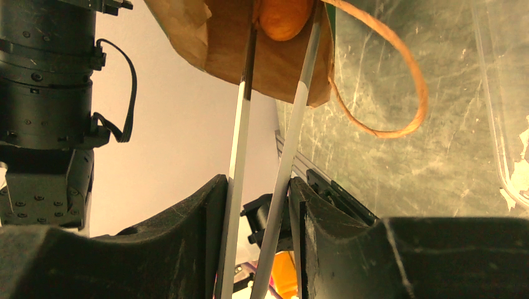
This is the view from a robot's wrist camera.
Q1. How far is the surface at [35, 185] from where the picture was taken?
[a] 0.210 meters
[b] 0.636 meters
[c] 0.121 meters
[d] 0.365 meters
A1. [a]

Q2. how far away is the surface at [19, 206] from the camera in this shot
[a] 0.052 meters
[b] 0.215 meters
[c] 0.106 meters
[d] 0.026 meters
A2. [b]

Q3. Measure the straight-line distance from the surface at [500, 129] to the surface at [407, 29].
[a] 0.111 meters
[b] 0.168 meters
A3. [a]

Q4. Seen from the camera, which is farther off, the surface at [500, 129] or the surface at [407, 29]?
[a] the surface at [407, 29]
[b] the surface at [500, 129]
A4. [a]

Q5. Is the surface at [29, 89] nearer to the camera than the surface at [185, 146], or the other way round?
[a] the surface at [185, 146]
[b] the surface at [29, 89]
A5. [b]

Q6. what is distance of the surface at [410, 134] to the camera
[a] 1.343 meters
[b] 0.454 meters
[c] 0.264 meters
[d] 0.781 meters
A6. [c]

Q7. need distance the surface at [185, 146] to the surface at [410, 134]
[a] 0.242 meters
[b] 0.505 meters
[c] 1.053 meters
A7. [b]

